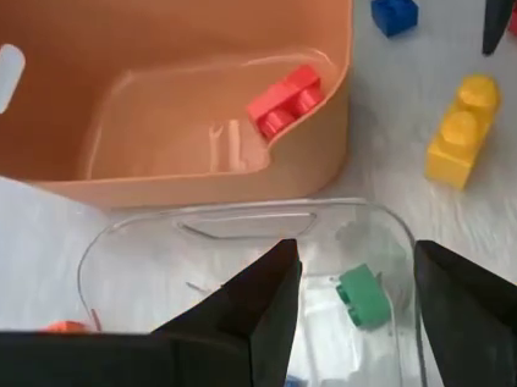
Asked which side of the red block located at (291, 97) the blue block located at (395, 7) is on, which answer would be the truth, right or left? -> right
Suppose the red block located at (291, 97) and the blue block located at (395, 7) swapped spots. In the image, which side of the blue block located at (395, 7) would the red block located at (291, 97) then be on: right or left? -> right
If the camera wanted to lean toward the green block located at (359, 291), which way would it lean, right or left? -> right
